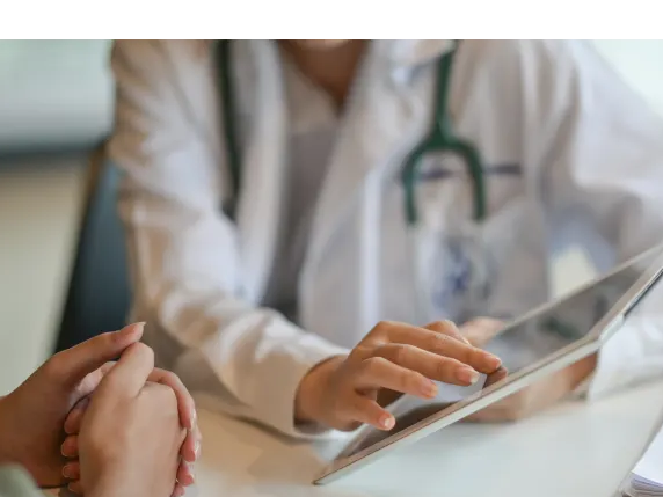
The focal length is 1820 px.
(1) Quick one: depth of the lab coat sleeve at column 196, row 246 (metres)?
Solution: 1.47m
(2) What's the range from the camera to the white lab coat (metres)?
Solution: 1.54m
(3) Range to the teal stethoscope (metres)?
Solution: 1.55m
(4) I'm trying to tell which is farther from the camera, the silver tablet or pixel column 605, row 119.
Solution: pixel column 605, row 119
